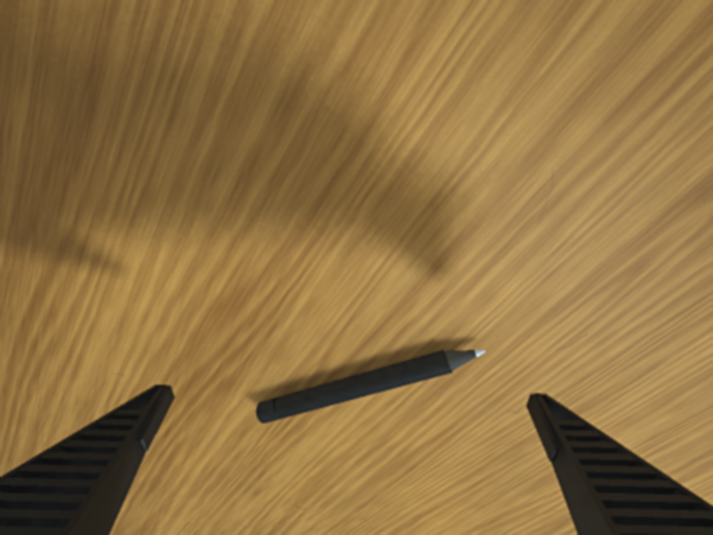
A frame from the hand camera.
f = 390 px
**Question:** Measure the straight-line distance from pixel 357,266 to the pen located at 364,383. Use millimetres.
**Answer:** 52

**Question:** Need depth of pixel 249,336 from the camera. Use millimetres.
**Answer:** 156

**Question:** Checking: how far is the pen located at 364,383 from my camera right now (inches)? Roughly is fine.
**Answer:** 6

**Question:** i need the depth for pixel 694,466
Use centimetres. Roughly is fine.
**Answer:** 20

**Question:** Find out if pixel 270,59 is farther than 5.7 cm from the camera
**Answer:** yes

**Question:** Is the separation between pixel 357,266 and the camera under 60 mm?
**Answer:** no

